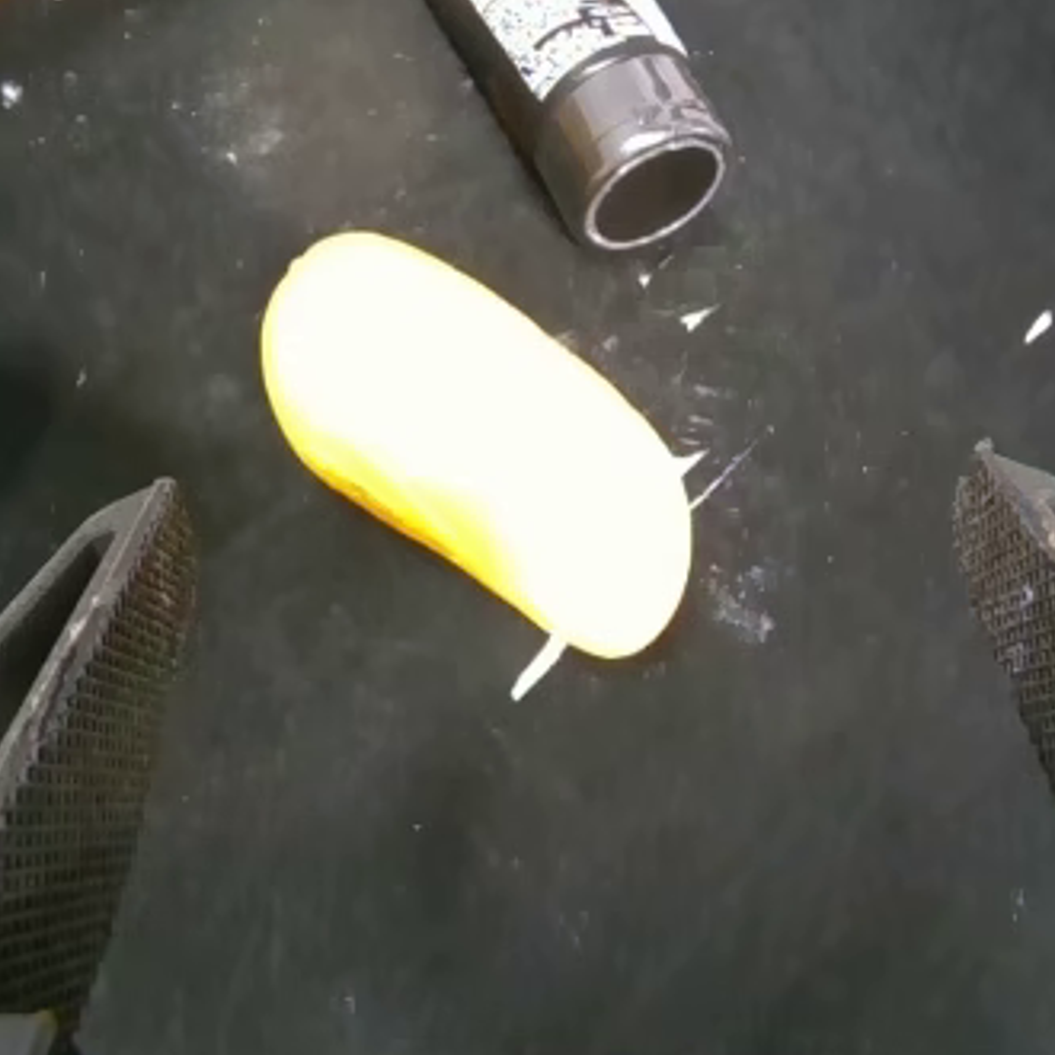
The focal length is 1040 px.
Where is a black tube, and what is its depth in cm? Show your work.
Location: (561, 30)
Edges: (502, 123), (666, 23)
Apparent span = √((666 - 502)² + (123 - 23)²) = 192 px
Actual span ≈ 5.0 cm
Depth = focal length · actual span / apparent span = 1040 · 5.0 / 192 = 27.1 cm
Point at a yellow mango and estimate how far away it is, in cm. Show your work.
Location: (449, 414)
Edges: (275, 298), (690, 575)
Apparent span = √((690 - 275)² + (575 - 298)²) = 499 px
Actual span ≈ 11.5 cm
Depth = focal length · actual span / apparent span = 1040 · 11.5 / 499 = 24.0 cm
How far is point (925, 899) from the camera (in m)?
0.277
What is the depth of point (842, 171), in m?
0.336
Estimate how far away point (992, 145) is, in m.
0.358
